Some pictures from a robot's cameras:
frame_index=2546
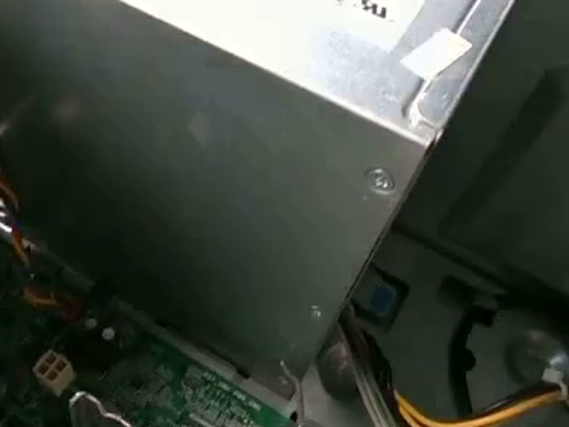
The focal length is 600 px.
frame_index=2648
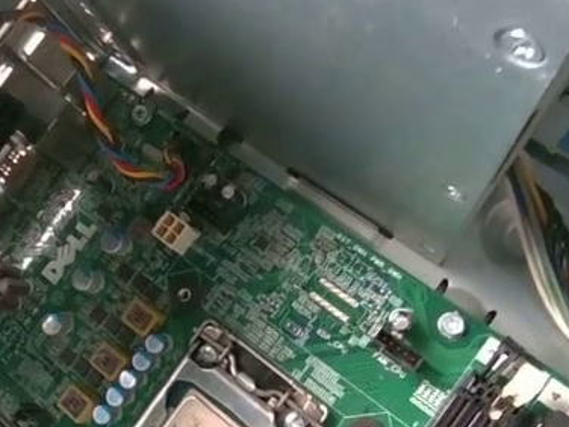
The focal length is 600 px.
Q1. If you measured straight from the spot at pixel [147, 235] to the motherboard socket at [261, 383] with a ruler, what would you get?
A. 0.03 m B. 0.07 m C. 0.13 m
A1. B. 0.07 m

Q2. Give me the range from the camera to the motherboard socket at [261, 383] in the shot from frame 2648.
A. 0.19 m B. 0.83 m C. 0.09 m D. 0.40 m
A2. A. 0.19 m

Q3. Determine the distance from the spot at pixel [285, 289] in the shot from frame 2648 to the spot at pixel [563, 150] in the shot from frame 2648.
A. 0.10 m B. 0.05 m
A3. A. 0.10 m

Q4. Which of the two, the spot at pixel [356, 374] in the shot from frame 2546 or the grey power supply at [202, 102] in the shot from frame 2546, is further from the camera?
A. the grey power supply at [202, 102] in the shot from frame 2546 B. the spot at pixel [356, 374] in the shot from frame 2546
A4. B. the spot at pixel [356, 374] in the shot from frame 2546

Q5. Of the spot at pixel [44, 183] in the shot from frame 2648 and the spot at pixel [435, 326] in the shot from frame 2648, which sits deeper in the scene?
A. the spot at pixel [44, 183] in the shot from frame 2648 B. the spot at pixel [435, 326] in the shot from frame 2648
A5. A. the spot at pixel [44, 183] in the shot from frame 2648

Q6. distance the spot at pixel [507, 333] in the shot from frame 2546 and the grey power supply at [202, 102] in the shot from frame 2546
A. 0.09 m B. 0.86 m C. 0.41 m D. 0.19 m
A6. D. 0.19 m

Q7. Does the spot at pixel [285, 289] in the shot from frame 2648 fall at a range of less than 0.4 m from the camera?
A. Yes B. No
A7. A. Yes

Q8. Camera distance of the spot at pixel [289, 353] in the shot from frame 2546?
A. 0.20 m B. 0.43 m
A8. A. 0.20 m

